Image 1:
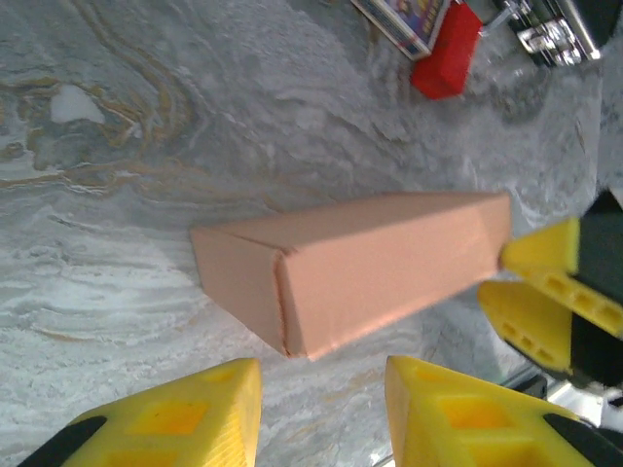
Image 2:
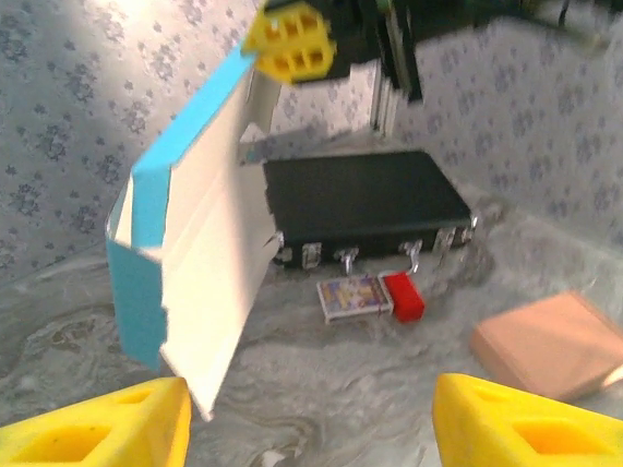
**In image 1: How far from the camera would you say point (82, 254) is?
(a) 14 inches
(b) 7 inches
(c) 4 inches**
(b) 7 inches

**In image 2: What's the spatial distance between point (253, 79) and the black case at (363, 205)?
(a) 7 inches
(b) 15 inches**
(b) 15 inches

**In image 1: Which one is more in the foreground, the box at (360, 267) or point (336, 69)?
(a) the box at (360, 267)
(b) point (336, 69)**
(a) the box at (360, 267)

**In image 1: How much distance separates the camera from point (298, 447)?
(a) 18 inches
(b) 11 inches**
(b) 11 inches

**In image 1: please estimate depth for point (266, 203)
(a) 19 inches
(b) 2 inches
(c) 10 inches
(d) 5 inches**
(c) 10 inches

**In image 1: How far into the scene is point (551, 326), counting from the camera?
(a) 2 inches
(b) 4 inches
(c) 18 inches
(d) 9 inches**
(d) 9 inches

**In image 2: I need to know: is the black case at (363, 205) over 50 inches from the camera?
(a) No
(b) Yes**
(a) No

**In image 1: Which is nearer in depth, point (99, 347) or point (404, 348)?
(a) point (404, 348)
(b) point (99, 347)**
(b) point (99, 347)

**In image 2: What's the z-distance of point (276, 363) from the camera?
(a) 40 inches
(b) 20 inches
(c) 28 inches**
(b) 20 inches

